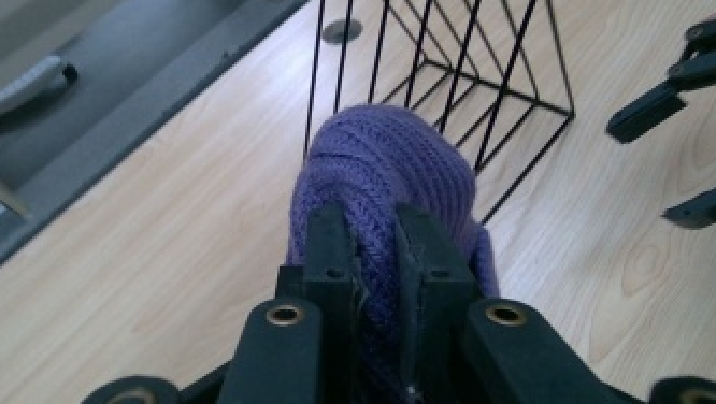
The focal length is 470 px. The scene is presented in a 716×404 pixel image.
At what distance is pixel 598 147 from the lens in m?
0.402

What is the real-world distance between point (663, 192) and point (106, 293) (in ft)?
1.522

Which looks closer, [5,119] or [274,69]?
[274,69]

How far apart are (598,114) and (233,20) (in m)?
1.540

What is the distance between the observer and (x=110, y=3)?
126.9 cm

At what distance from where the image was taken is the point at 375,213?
0.331ft

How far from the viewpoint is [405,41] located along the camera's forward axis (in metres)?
0.526

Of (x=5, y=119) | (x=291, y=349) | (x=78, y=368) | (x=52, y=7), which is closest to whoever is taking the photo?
(x=291, y=349)

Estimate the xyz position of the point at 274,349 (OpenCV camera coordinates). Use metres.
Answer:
(-0.012, 0.020, 0.062)

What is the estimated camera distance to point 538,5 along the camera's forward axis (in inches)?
20.43

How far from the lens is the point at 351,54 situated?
20.88 inches

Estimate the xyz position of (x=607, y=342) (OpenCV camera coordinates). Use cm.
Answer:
(16.1, 9.2, 31.2)

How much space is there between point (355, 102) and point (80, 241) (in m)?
0.309

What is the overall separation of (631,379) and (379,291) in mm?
276

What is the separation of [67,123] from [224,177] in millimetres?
1379

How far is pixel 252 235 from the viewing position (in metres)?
0.409

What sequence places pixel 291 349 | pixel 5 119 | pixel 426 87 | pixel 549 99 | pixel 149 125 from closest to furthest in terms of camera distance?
1. pixel 291 349
2. pixel 549 99
3. pixel 426 87
4. pixel 149 125
5. pixel 5 119

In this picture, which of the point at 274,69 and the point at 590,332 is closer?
the point at 590,332

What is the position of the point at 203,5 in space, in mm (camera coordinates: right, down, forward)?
(-602, -762, 1780)

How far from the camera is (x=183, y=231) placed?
16.72 inches

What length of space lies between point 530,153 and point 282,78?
0.278 meters

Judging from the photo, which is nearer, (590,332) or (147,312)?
(590,332)

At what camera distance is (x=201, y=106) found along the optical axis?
525mm
